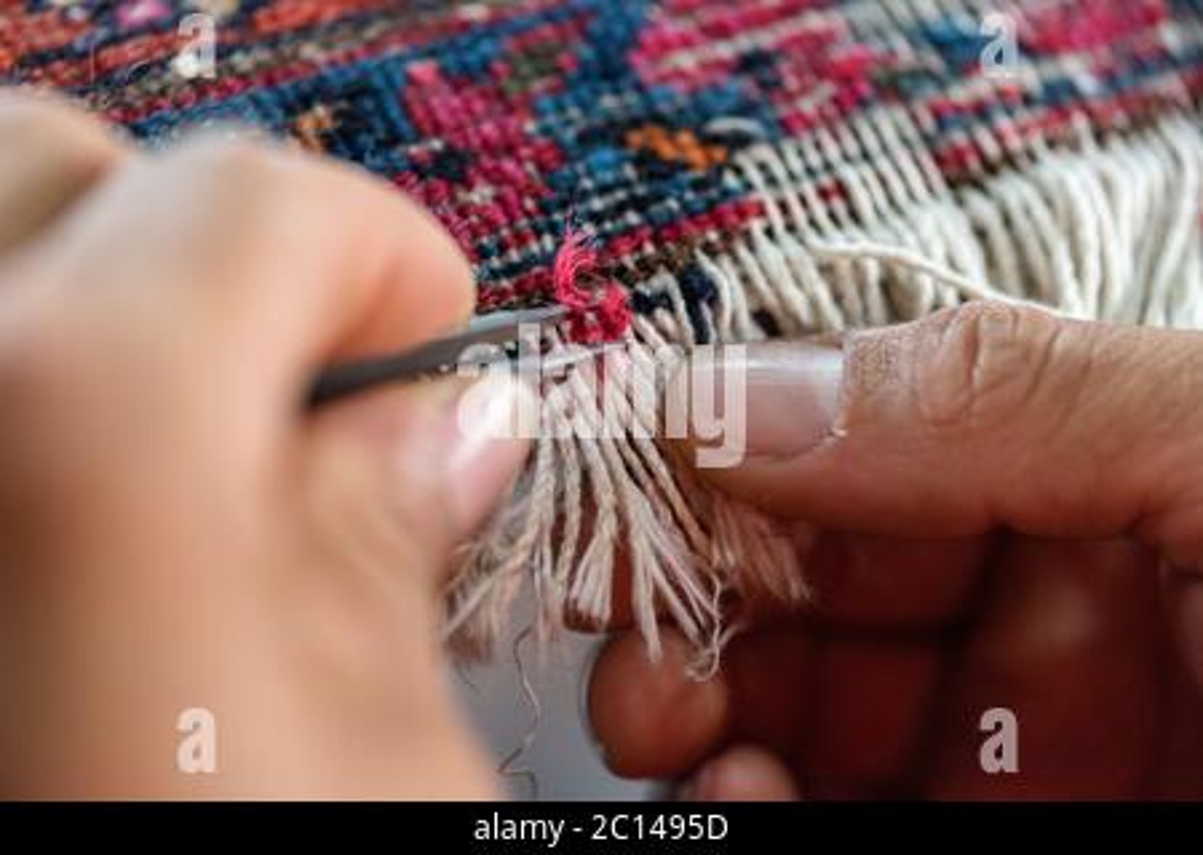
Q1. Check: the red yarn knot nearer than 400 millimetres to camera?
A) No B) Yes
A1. B)

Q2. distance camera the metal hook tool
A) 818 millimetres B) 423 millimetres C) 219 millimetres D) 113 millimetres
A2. C)

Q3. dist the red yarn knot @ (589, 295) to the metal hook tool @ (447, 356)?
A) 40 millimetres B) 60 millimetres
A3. B)

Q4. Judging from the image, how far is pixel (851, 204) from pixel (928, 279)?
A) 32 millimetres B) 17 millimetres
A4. B)

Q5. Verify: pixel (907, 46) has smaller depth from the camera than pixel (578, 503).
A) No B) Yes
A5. A)

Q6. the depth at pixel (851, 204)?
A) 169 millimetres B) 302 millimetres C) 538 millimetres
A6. B)

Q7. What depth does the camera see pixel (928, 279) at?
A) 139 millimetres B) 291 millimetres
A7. B)

